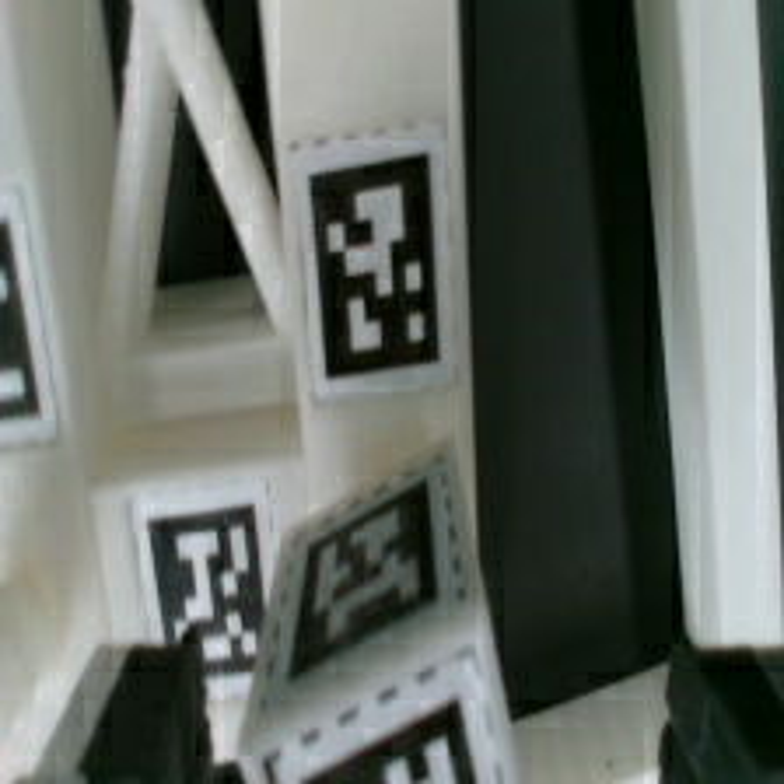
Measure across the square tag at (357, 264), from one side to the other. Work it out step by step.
Actual span ≈ 2.4 cm
Edges: (305, 269), (445, 257)
Span in the image = √((445 - 305)² + (269 - 257)²) = 141 px
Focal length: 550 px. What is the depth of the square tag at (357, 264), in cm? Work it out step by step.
Depth = focal length × actual span / span in the image = 550 × 2.4 / 141 = 9.4 cm
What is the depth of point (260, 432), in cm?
10.6
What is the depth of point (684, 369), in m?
0.181
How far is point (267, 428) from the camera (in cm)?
10.6
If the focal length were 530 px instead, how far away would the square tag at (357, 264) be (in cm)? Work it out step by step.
Depth = focal length × actual span / span in the image = 530 × 2.4 / 141 = 9.0 cm
